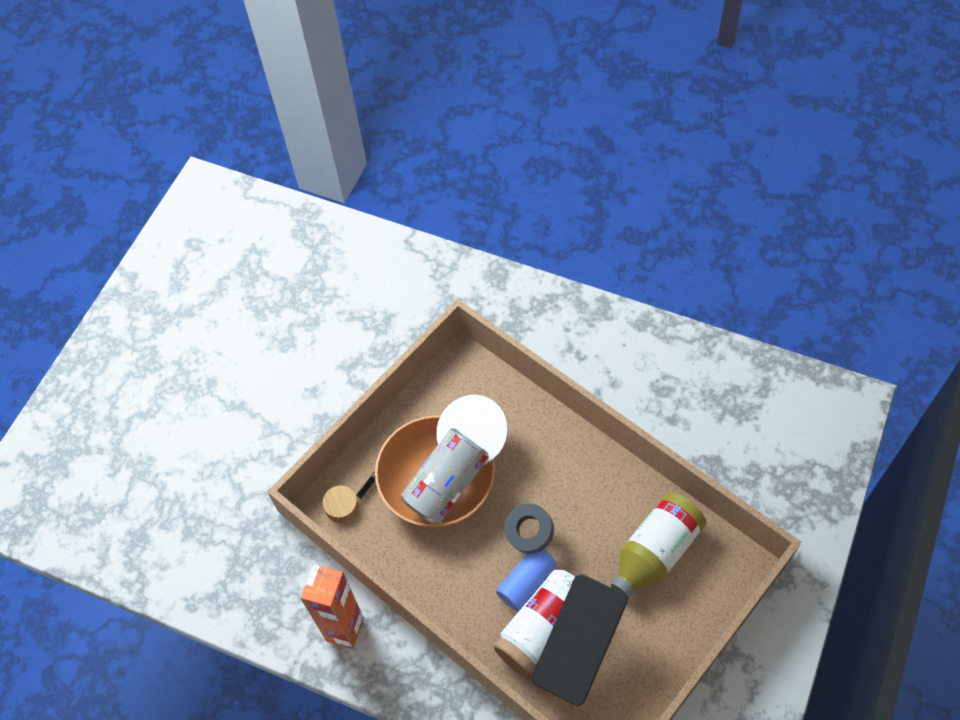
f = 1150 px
The z-distance from the camera to the jar at column 533, row 625 is 4.8 ft.
Relative to the camera, the can at column 444, row 476 sits at a depth of 5.1 ft.
As the crow flies, the can at column 444, row 476 to the point at column 465, row 500 is 0.3 ft.
